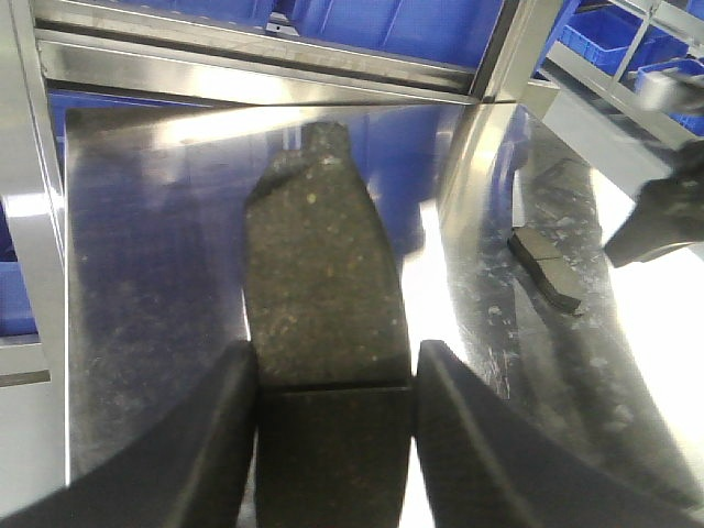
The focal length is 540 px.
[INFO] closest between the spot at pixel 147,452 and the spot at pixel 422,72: the spot at pixel 147,452
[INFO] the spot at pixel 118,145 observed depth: 53.4 cm
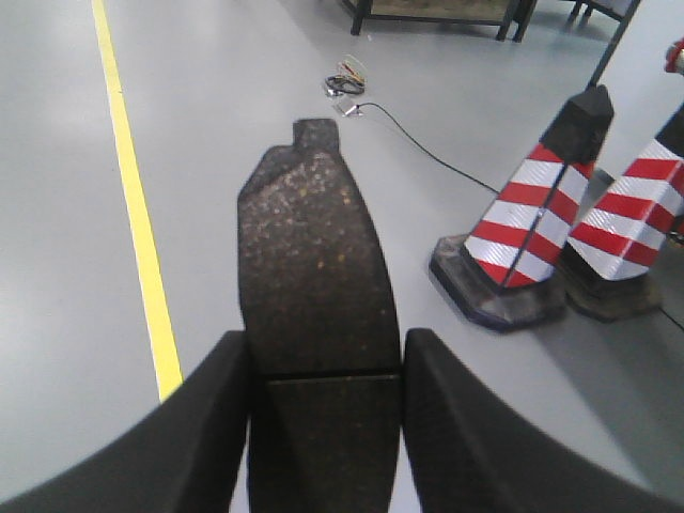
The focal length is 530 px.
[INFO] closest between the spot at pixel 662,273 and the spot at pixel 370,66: the spot at pixel 662,273
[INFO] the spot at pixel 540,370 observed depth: 147.0 cm
